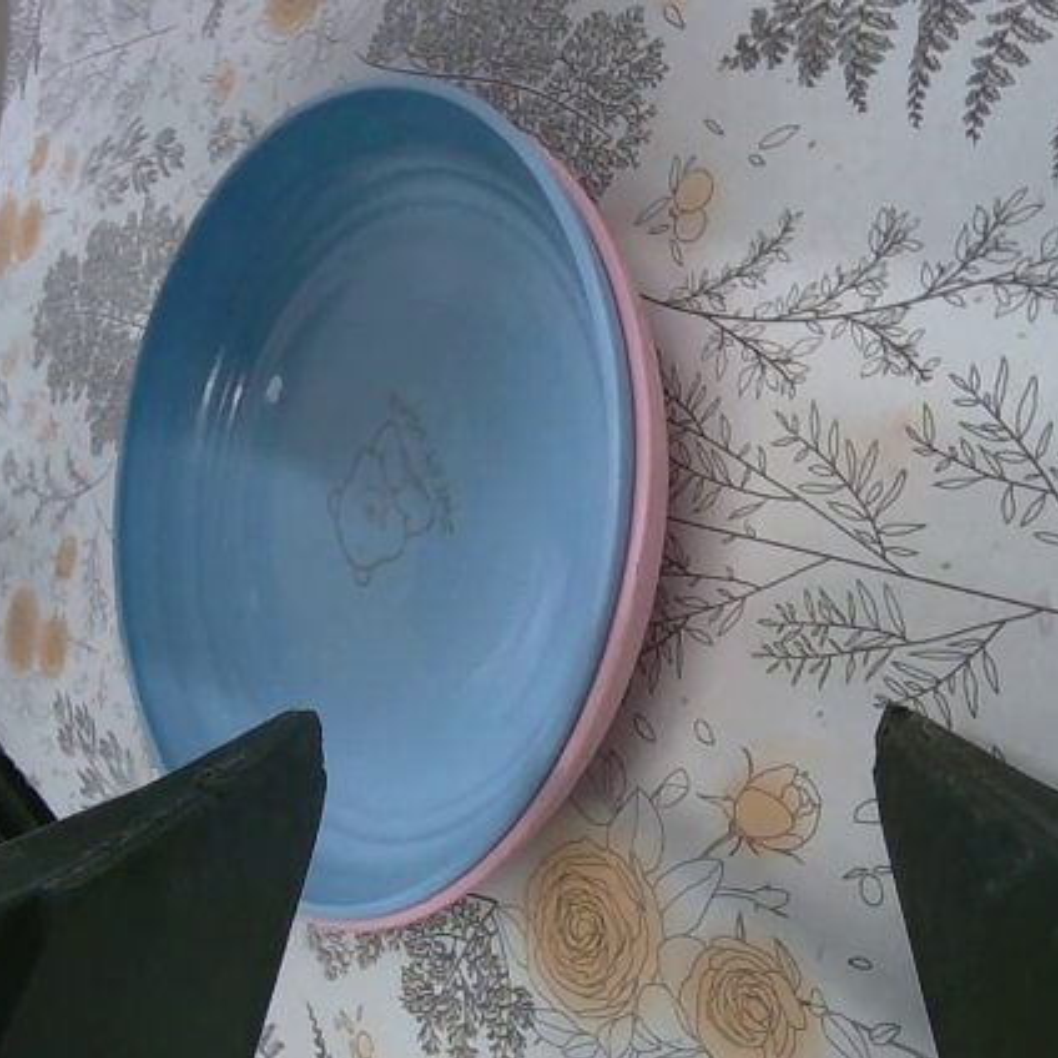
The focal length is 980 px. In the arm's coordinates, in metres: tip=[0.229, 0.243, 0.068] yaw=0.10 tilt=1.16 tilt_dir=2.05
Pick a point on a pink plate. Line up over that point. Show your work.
Pink plate: pixel (647, 522)
Going straight down, the gripper lands at: (783, 741)
Gap right in the picture ≈ -0.009 m
Gap up in the picture ≈ 0.039 m
Picture right, in the arm's axes = (cos(yaw), sin(yaw)) = (cos(0.10), sin(0.10)) = (0.995, 0.100)
Picture up, in the arm's axes = (-sin(yaw), cos(yaw)) = (-0.100, 0.995)
Move = gap right * picture right + gap up * picture up = -0.009 * (0.995, 0.100) + 0.039 * (-0.100, 0.995) = (-0.013, 0.038) m
Goal = tip + move = (0.229, 0.243) + (-0.013, 0.038) = (0.216, 0.281) m
Length of the move = sqrt((-0.013)^2 + 0.038^2) = 0.040 m
Lined up to begin with (within 0.02 m)? 0.040 >= 0.02, so no
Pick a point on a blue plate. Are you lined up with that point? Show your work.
Blue plate: pixel (375, 462)
Going straight down, the gripper lands at: (783, 741)
Gap right in the picture ≈ -0.109 m
Gap up in the picture ≈ 0.073 m
Picture right, in the arm's axes = (cos(yaw), sin(yaw)) = (cos(0.10), sin(0.10)) = (0.995, 0.100)
Picture up, in the arm's axes = (-sin(yaw), cos(yaw)) = (-0.100, 0.995)
Move = gap right * picture right + gap up * picture up = -0.109 * (0.995, 0.100) + 0.073 * (-0.100, 0.995) = (-0.116, 0.062) m
Goal = tip + move = (0.229, 0.243) + (-0.116, 0.062) = (0.113, 0.305) m
Length of the move = sqrt((-0.116)^2 + 0.062^2) = 0.132 m
Lined up (within 0.02 m)? 0.132 >= 0.02, so no
